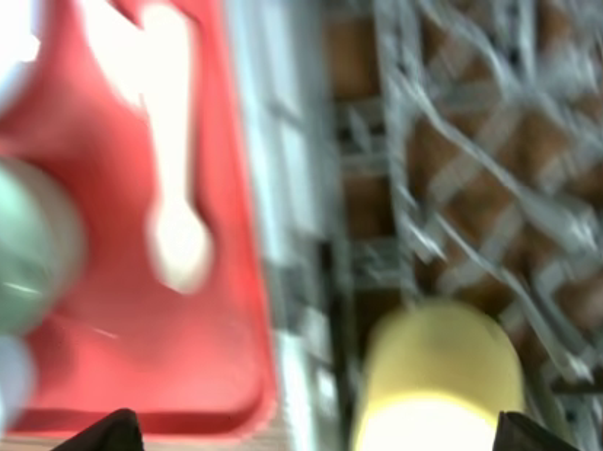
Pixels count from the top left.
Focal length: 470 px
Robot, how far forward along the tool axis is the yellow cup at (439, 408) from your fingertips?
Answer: 6.8 centimetres forward.
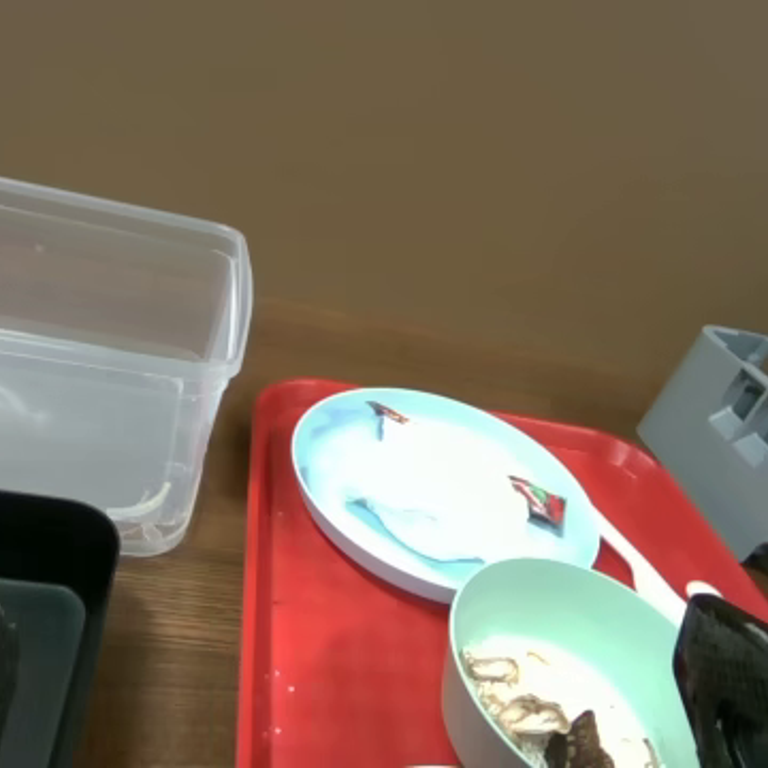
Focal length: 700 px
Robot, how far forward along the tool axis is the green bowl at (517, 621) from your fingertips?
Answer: 17.0 centimetres forward.
